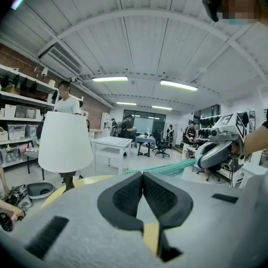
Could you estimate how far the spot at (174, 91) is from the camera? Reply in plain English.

The distance between the lens and the spot at (174, 91) is 2.93 m.

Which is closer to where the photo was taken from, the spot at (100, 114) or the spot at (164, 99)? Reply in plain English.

In the comparison between the spot at (100, 114) and the spot at (164, 99), the closer to the camera is the spot at (164, 99).

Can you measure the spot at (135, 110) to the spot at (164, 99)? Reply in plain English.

The distance separating the spot at (135, 110) and the spot at (164, 99) is roughly 1.91 m.

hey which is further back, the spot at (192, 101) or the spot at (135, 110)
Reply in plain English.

Between the spot at (192, 101) and the spot at (135, 110), the greater distance from the camera belongs to the spot at (135, 110).

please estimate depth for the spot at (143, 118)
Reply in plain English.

From where the picture was taken, the spot at (143, 118) is about 4.82 m away.

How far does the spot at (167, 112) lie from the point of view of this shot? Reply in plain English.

The spot at (167, 112) sits 4.63 m from the camera.

